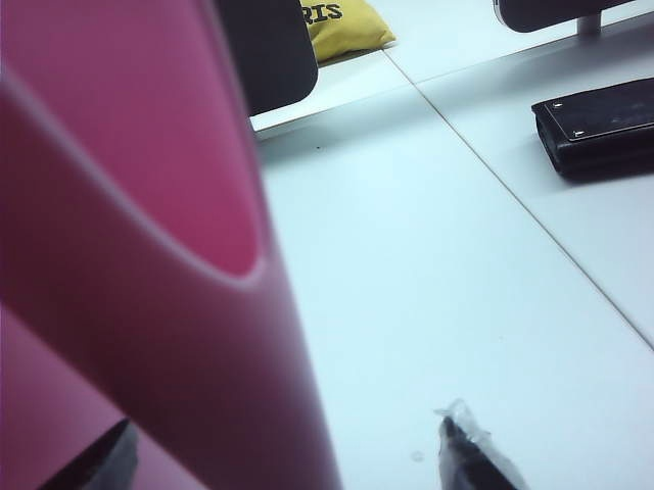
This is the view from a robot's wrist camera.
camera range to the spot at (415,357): 22.6 centimetres
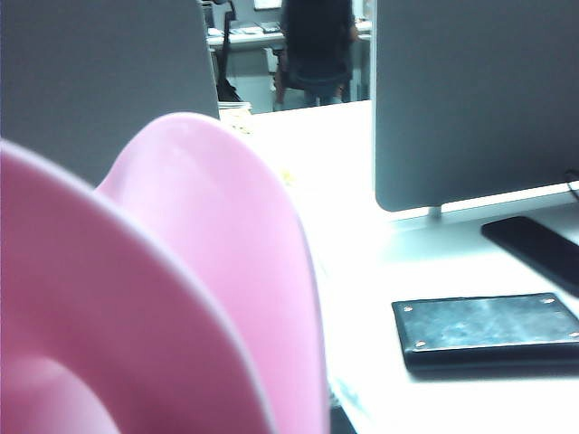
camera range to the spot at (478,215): 62.8 centimetres
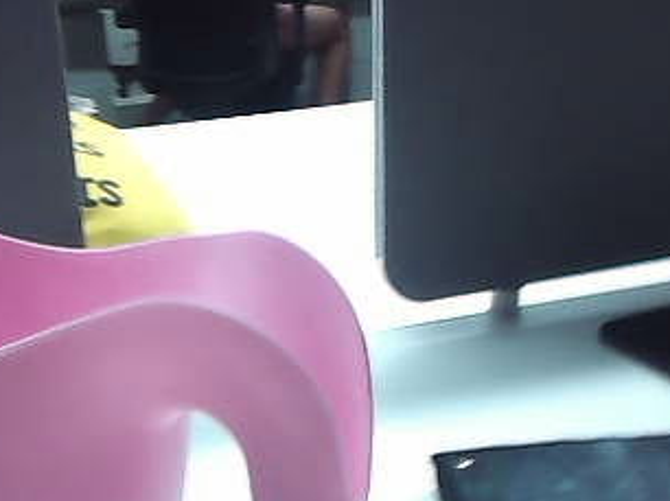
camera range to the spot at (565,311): 74.8 centimetres
